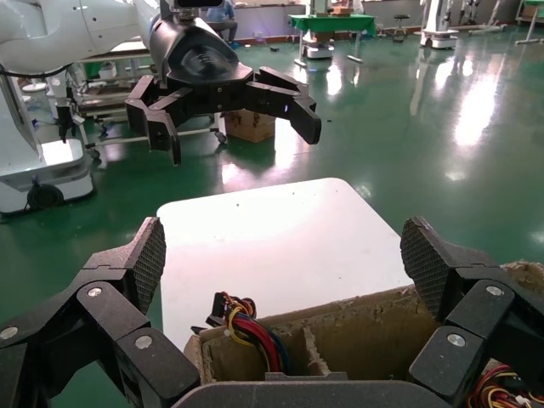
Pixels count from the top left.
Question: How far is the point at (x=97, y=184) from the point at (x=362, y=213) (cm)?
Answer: 203.9 centimeters

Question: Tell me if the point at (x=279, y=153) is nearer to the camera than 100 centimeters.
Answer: nope

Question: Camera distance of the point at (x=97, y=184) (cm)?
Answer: 244.8 centimeters

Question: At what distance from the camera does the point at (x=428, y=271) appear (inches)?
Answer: 5.0 inches

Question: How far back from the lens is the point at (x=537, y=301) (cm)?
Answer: 9.8 centimeters

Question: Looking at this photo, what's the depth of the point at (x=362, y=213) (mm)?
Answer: 992 millimeters

